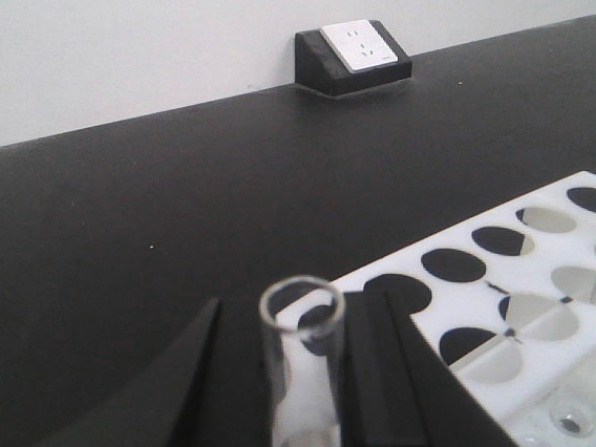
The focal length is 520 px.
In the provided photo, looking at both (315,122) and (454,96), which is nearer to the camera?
(315,122)

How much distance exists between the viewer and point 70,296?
1.104 ft

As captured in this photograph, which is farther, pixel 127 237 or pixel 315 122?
pixel 315 122

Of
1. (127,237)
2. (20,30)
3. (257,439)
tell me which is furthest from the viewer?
(20,30)

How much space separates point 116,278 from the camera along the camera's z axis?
1.152ft

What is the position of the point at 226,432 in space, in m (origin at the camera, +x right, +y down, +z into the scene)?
(-0.011, 0.031, 0.079)

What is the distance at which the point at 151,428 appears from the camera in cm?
7.0

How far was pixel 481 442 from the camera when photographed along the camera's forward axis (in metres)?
0.071

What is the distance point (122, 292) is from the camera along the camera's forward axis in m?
0.339

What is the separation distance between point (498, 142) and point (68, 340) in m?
0.445

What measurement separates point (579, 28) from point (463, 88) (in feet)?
1.620

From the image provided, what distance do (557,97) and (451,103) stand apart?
0.142 m

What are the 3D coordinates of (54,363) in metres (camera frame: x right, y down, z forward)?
(-0.132, 0.076, 0.288)

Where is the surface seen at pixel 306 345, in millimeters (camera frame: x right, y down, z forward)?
(2, 23, 97)

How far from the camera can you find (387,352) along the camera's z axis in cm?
9.5

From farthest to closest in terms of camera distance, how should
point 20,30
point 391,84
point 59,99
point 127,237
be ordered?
1. point 391,84
2. point 59,99
3. point 20,30
4. point 127,237

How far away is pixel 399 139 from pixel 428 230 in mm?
182

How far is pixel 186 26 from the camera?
60.9cm

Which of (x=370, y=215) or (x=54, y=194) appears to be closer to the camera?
(x=370, y=215)

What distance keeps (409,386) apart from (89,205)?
0.406 m

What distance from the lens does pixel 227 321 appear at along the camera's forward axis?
106 mm

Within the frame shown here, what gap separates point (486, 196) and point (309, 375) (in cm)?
38.1

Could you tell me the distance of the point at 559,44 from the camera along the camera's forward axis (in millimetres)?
893
